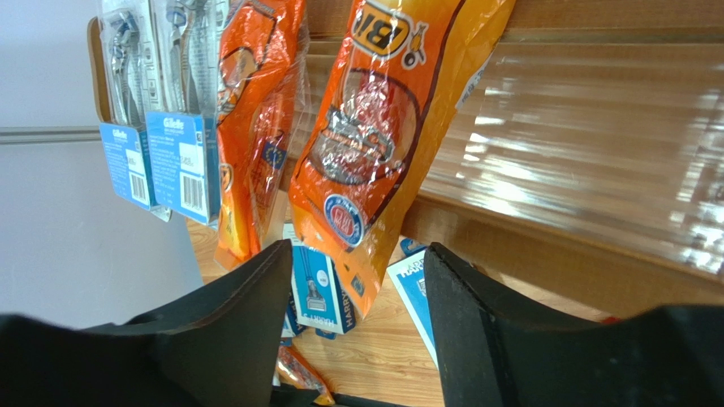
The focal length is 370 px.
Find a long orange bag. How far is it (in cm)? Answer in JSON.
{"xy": [418, 43], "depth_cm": 11.6}
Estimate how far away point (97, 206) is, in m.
0.883
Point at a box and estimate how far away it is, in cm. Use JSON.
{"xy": [325, 310], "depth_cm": 62.1}
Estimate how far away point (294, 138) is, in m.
0.191
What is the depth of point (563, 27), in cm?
11.5
